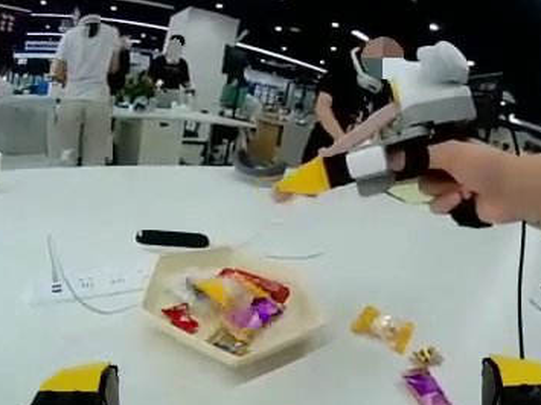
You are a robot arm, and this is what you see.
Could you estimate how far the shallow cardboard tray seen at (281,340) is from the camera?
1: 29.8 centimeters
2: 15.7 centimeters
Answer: 1
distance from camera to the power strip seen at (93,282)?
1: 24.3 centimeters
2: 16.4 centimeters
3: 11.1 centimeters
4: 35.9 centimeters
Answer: 4
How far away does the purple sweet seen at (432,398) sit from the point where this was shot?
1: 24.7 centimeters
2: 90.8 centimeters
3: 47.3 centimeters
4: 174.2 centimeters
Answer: 1
